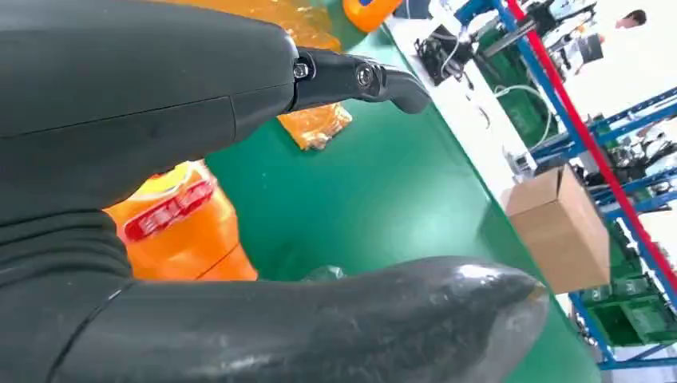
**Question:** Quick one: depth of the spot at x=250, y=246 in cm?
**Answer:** around 29.8 cm

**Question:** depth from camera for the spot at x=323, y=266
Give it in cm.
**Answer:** around 34.4 cm

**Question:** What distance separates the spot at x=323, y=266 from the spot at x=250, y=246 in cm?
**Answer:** around 8.1 cm

